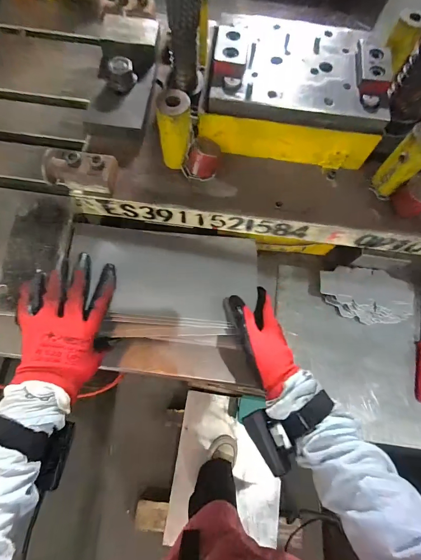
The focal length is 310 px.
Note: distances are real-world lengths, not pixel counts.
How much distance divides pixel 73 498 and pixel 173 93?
4.715ft

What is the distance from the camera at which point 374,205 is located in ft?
1.47

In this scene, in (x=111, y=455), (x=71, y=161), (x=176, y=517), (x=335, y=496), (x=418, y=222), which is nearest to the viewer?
(x=335, y=496)

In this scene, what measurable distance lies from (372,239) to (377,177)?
8.6 cm

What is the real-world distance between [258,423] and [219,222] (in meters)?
0.27

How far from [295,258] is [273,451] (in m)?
0.30

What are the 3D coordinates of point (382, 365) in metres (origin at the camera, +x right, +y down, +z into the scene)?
(0.276, 0.138, 0.506)

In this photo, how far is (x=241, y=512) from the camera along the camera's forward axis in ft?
3.66

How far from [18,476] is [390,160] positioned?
0.55 meters

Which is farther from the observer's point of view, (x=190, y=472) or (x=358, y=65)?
(x=190, y=472)

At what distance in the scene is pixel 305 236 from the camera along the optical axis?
46.2 centimetres

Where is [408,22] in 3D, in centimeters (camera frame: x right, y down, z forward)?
(27.1, -35.4, 43.1)

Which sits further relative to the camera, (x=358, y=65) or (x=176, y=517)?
(x=176, y=517)

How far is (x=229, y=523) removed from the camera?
2.224 feet

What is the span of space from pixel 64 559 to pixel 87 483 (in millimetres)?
247

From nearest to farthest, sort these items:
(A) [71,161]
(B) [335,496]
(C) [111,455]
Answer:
1. (B) [335,496]
2. (A) [71,161]
3. (C) [111,455]

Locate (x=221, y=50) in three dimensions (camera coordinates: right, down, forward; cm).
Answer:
(1.4, -28.7, 39.2)

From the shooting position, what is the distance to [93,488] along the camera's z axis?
48.62 inches

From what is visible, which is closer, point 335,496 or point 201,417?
point 335,496

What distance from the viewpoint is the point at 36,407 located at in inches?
13.20

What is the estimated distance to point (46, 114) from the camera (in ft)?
2.52

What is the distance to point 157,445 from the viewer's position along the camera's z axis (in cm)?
129.8

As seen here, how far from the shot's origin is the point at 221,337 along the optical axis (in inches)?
19.39
